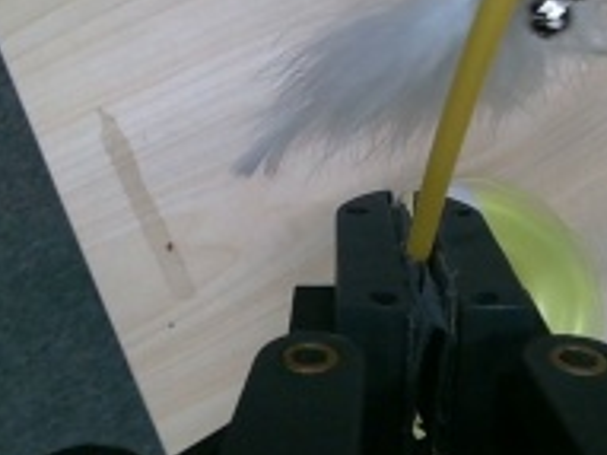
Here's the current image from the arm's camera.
The scene depth at the grey feather at [392, 74] is 28.6 cm.
Comparing pixel [90, 176] and pixel [42, 268], the smaller distance from the camera belongs to pixel [90, 176].
In the real scene, the grey feather at [392, 74] and pixel [42, 268] are separated by 77.3 cm, point to point.
Measured from the camera, pixel [233, 319] is 28.2 cm away.
From the look of it, pixel [395, 132] is 28.3 cm from the camera.
